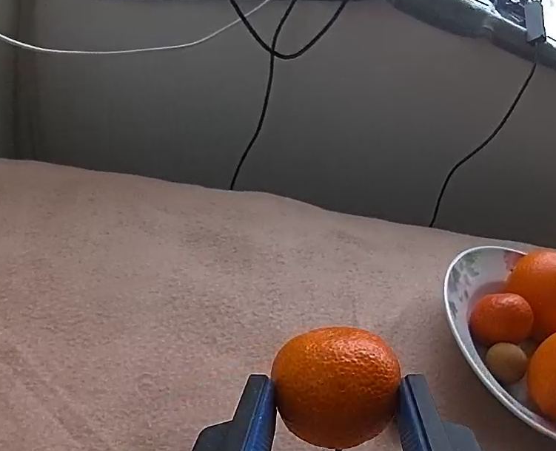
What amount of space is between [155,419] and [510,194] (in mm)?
519

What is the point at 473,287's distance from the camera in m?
0.296

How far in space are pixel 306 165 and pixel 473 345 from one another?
0.289m

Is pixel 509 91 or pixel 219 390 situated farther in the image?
pixel 509 91

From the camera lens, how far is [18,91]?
42.7 cm

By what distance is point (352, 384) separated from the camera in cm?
10.9

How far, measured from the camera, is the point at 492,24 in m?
0.414

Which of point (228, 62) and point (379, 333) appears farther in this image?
point (228, 62)

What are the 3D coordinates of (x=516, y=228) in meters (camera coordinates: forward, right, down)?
(0.573, 0.330, -0.002)

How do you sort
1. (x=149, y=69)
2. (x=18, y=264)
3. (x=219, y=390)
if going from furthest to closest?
(x=149, y=69), (x=18, y=264), (x=219, y=390)

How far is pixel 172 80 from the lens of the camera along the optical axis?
43.3 centimetres

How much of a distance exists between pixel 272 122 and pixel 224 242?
0.201 metres

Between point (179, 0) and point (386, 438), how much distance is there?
40.1 cm

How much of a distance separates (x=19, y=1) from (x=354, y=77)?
359 mm

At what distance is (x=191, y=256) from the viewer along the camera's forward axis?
28.4 cm

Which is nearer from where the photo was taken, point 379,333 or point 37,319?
point 37,319

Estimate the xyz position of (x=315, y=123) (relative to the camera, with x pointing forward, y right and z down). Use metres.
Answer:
(0.468, 0.038, -0.107)

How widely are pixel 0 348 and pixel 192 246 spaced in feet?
0.456

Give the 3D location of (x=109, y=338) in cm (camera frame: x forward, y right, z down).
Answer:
(21.9, -8.8, 5.6)

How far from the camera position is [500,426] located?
0.728ft

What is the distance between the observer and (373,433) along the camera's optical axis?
0.371ft

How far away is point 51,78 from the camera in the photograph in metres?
0.423

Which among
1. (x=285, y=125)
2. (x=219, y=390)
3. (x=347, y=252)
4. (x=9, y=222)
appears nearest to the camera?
(x=219, y=390)
